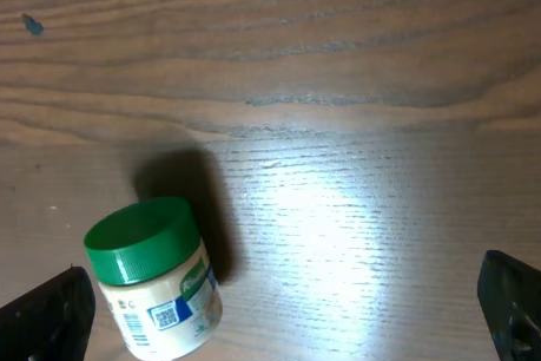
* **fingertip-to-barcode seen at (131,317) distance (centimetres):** 15.9
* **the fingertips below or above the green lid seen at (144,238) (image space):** below
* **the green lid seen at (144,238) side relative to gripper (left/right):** left
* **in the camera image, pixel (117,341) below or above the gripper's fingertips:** below
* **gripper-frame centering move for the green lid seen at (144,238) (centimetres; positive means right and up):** (-7.3, -5.9)
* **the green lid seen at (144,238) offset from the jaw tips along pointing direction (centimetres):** 9.9
